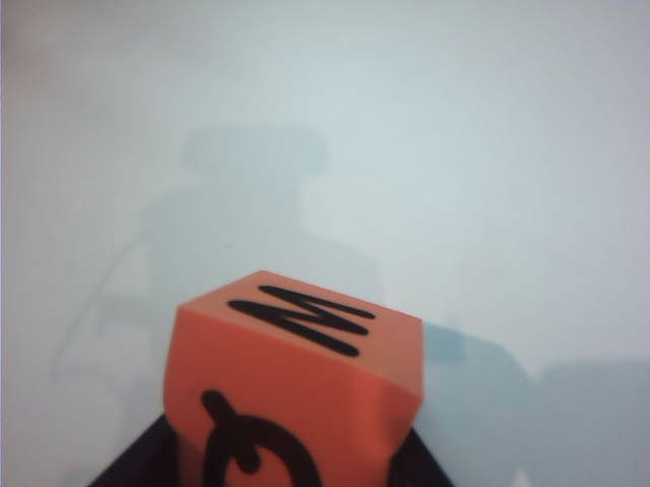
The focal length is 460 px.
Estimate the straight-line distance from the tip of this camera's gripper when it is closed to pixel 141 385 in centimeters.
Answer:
18.6

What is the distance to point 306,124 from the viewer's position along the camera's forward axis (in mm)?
274

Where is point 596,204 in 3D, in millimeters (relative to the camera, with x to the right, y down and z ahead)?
(124, -18, 216)

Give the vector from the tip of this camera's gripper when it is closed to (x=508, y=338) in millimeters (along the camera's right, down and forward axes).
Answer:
(89, 6, 113)

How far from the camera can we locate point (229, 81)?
30.0cm

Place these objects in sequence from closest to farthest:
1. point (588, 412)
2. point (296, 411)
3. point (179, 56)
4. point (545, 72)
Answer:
point (296, 411) → point (588, 412) → point (545, 72) → point (179, 56)

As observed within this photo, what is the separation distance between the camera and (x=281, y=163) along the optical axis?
0.27 m

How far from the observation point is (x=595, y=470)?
0.19 meters

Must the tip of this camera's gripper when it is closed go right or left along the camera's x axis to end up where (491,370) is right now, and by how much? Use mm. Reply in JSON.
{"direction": "right", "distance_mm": 80}

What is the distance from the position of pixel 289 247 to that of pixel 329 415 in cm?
17.6

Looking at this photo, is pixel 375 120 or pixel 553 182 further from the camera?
pixel 375 120

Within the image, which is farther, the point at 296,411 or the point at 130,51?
the point at 130,51

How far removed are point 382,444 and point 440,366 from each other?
144mm

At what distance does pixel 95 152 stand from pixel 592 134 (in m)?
0.30

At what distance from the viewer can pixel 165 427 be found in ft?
0.28

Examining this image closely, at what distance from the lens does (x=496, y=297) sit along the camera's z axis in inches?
8.49

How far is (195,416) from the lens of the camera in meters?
0.09

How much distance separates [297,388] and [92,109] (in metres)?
0.32

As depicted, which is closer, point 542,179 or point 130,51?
point 542,179

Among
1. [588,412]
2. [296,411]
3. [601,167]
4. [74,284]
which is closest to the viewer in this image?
[296,411]

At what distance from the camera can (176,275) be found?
0.27 meters

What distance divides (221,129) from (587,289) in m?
0.22

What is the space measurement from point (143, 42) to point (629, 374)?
354 millimetres

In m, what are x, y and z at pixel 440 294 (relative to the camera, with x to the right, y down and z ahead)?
(0.053, 0.025, 0.223)

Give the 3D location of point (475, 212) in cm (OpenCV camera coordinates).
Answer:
(7.2, -1.5, 23.0)

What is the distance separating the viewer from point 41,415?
26.3 cm

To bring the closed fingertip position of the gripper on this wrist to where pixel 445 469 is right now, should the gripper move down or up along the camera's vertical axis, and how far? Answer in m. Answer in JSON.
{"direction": "down", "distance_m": 0.061}
